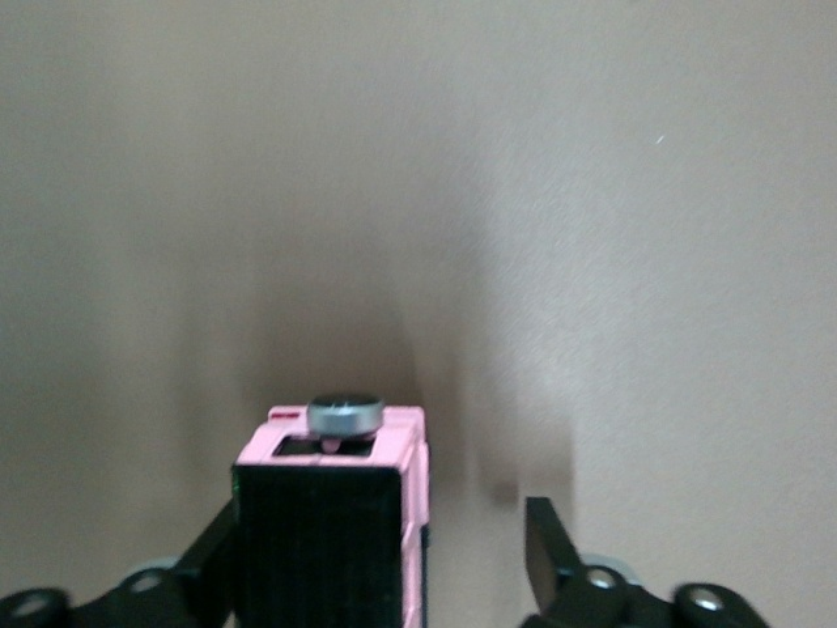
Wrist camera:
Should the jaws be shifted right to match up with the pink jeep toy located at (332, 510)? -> No
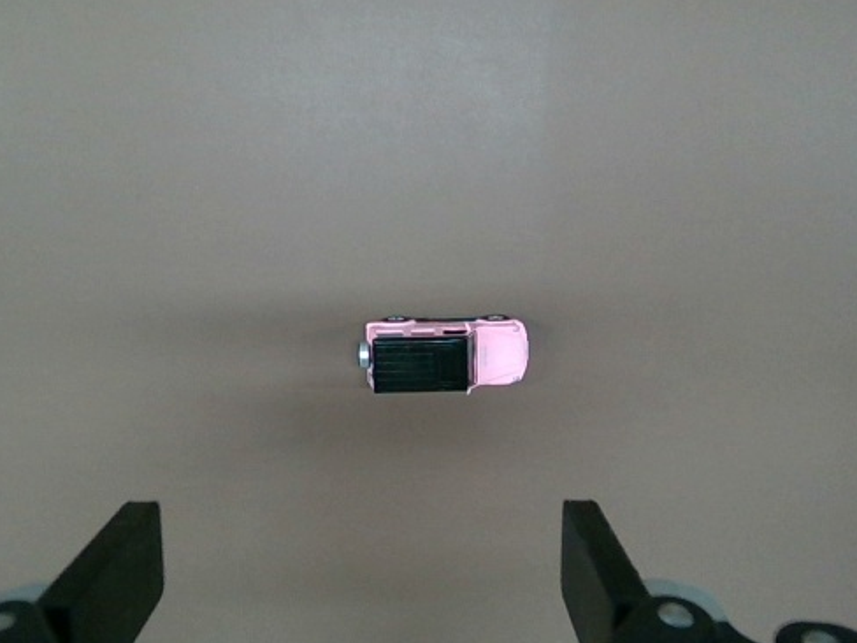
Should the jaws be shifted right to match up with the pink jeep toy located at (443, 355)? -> Yes
